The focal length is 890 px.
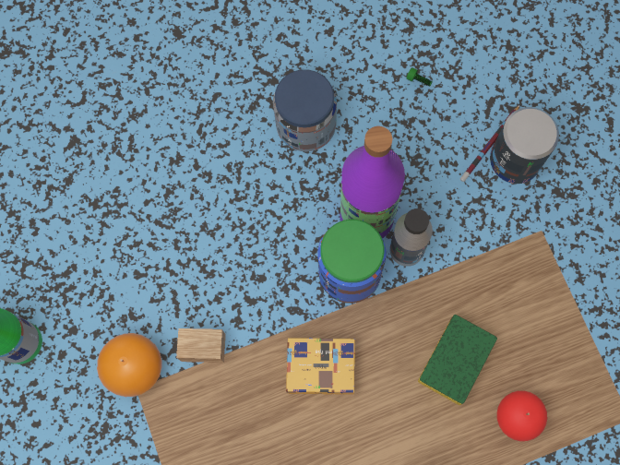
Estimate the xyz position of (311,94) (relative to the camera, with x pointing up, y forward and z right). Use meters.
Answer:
(0.184, 1.189, 0.002)

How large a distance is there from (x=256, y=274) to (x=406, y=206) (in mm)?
231

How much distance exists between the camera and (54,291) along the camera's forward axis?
4.031ft

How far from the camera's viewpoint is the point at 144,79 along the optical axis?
1.309m

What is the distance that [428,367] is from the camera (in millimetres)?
1161

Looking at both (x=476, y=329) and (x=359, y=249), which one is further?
(x=476, y=329)

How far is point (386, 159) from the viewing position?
0.986m

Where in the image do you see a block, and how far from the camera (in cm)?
[201,345], 116.2 cm

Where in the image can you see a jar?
[304, 110]

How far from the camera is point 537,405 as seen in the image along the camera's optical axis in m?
1.120

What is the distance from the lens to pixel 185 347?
1.162m

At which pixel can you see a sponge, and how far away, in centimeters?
[458,360], 116.3 centimeters

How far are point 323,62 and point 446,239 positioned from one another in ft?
1.052

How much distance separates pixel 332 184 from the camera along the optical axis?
1.261 meters

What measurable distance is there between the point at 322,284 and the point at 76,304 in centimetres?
33.6

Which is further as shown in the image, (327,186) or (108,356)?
(327,186)

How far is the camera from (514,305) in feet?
3.967

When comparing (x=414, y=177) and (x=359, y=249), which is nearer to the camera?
(x=359, y=249)

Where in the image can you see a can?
[524,145]

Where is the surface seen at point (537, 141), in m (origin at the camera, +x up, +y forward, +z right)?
(0.119, 1.155, 0.299)

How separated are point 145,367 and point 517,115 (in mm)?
582
